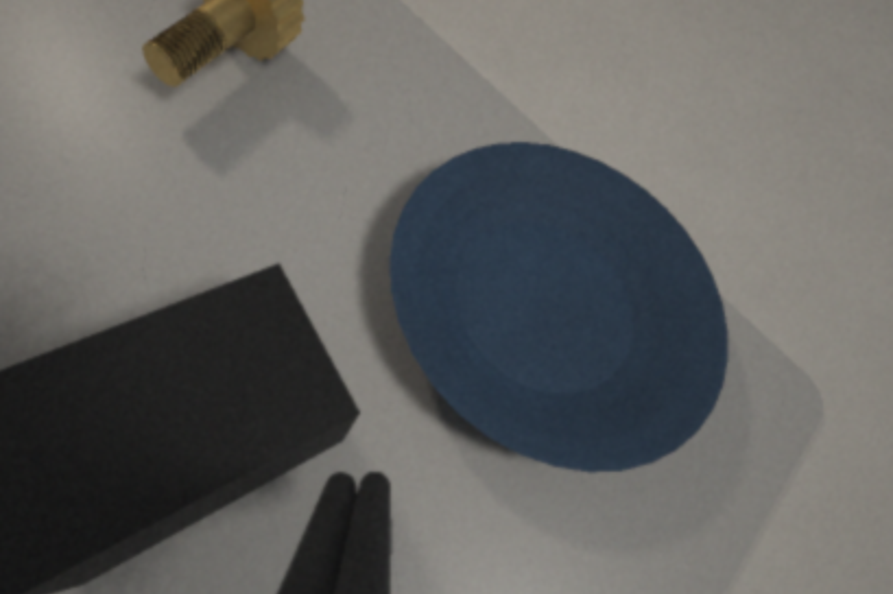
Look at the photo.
(1) alignment move for the plate @ [560, 306]? Tell me briefly.
Solution: Move 8.7 cm right and 5.6 cm up.
(2) What tool-frame translation puts the tip on the bolt @ [234, 14]? Tell me briefly.
Solution: You'd move 6.4 cm left, 19.0 cm up and 9.3 cm forward.
(3) Euclidean distance, fingertips → the block @ [136, 433]? Tell me briefly.
Solution: I estimate 6.1 cm.
(4) Point [546, 330] — how much sideways and how much up or down to line up? Tell me briefly.
Solution: Shift 7.9 cm right and 4.5 cm up.
(5) Along the gripper's forward direction, how far do the fingertips have left to the plate @ [560, 306]? Tell me briefly.
Solution: That'd be 10.0 cm.
